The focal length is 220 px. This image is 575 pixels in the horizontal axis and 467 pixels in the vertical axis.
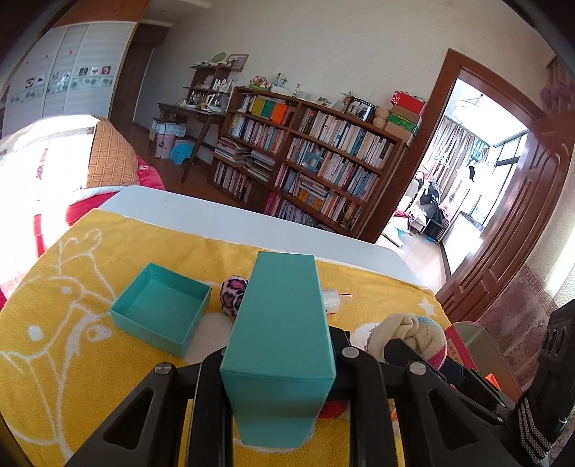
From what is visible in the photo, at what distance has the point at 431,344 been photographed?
0.432 feet

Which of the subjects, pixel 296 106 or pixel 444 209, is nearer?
pixel 296 106

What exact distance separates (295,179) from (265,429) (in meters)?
1.729

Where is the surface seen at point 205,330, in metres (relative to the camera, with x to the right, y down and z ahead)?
(-0.095, 0.089, 0.221)

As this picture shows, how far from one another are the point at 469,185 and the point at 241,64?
3.598 m

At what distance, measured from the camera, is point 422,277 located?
235.7cm

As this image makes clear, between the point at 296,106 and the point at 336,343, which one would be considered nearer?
the point at 336,343

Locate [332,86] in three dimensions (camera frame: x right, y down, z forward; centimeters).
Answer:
(33.6, -131.3, 137.4)

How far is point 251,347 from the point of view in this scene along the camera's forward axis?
0.219 ft

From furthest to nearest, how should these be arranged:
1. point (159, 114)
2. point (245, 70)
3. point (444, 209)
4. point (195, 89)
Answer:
point (444, 209)
point (159, 114)
point (195, 89)
point (245, 70)

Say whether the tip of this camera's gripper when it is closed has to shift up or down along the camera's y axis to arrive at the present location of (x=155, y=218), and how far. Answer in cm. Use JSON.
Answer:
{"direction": "up", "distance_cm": 9.7}

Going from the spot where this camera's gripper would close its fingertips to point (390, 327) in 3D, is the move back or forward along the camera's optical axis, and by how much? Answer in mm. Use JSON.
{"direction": "forward", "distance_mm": 34}

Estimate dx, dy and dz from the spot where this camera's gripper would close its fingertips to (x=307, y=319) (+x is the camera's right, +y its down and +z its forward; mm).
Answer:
(6, -9, -50)

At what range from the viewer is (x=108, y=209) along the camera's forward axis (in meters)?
0.324

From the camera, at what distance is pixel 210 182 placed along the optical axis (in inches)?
85.05

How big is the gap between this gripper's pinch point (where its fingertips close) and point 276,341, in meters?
0.061

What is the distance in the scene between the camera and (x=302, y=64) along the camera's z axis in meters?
1.429

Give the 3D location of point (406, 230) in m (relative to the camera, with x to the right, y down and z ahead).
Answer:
(1.747, -0.319, 3.001)

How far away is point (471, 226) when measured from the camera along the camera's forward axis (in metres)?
2.855

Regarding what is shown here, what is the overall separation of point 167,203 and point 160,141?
8.747 ft

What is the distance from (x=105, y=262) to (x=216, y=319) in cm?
18.5

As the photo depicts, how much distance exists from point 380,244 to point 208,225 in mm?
2537

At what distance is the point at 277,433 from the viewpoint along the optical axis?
7.3 centimetres

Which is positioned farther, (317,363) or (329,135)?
(329,135)

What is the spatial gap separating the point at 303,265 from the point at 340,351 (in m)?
0.053

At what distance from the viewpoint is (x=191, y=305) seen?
0.791ft

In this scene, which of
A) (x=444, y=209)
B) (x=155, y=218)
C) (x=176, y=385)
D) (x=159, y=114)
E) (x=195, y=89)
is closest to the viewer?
(x=176, y=385)
